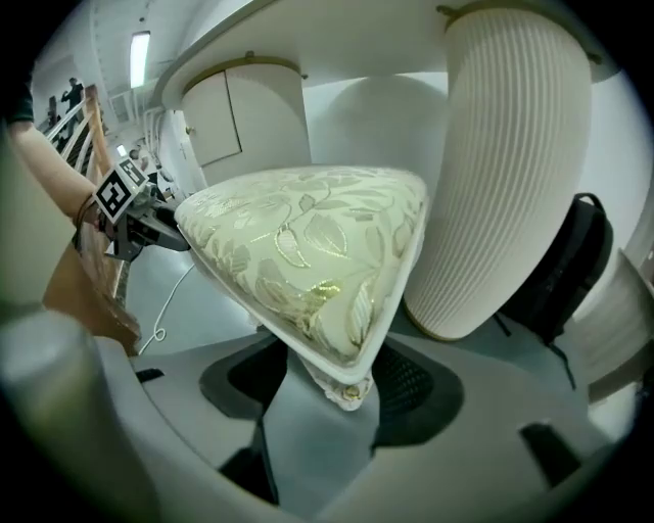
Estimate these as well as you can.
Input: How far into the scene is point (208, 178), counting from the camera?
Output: 35.4 cm
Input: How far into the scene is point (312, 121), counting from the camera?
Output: 61.7 cm
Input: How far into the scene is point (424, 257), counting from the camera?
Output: 33.1 cm
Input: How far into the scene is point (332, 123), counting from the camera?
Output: 57.6 cm
